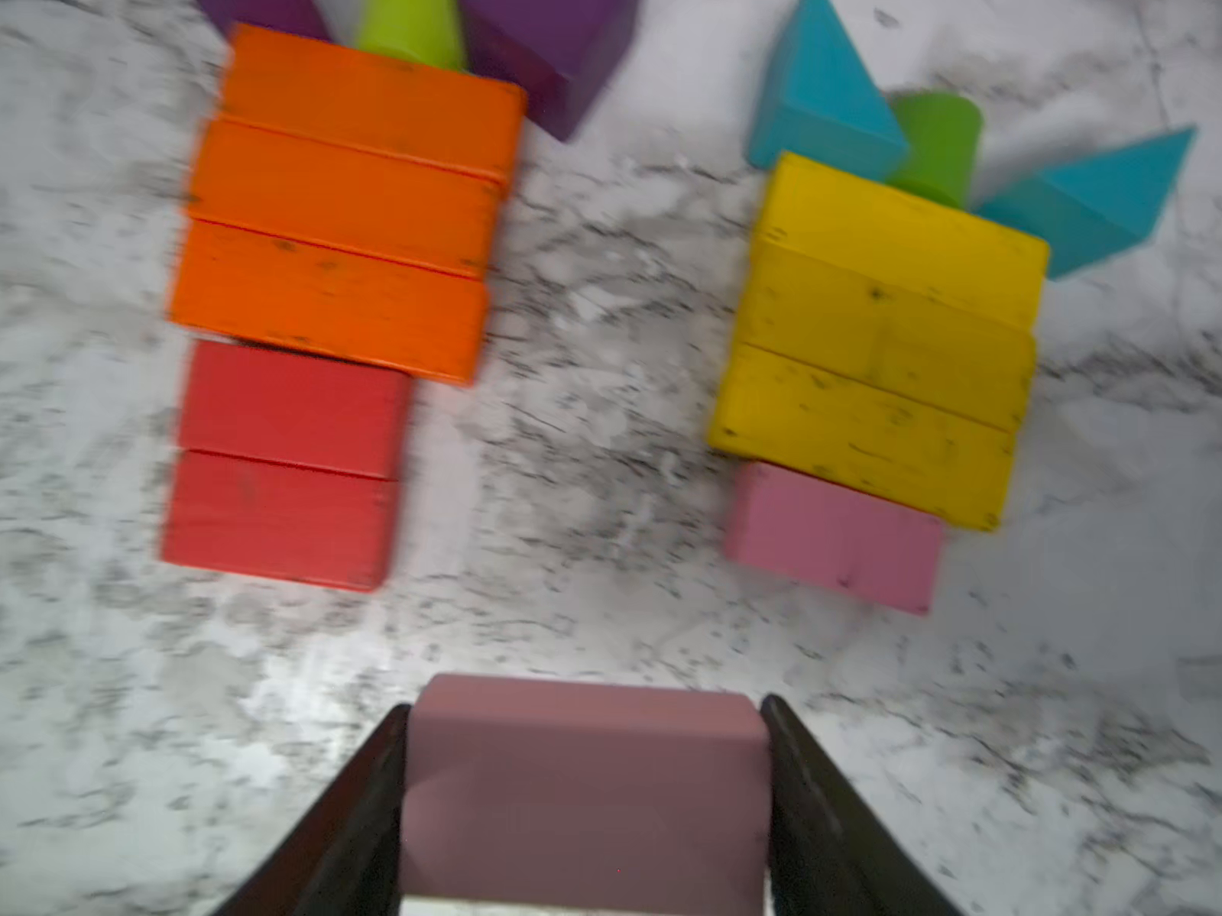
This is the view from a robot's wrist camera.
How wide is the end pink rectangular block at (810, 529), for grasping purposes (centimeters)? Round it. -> 3 cm.
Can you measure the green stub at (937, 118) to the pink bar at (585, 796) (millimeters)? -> 204 mm.
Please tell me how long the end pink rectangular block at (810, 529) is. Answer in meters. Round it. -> 0.06 m.
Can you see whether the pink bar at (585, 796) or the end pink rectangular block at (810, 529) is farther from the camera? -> The end pink rectangular block.
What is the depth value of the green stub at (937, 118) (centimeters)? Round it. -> 16 cm.
